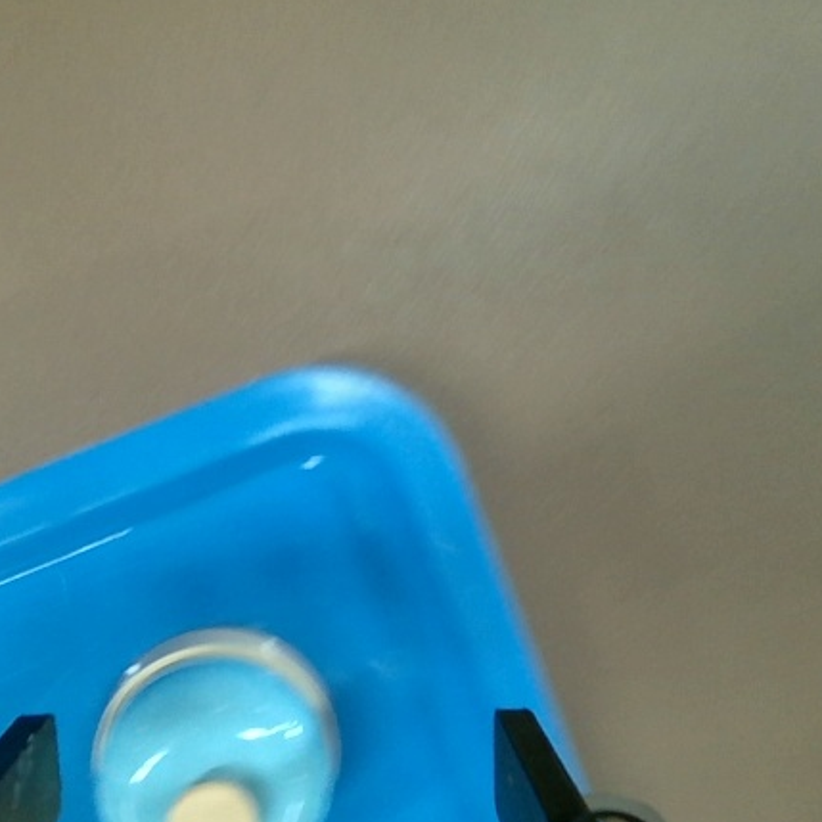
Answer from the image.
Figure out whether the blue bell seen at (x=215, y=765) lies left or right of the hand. Should be left.
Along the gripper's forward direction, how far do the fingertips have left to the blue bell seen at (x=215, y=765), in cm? Around 0.6 cm forward.
